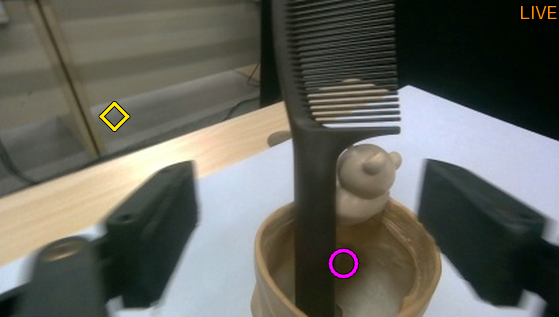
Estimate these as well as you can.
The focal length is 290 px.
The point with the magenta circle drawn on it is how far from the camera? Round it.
17 cm
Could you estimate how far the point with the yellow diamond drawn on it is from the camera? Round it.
147 cm
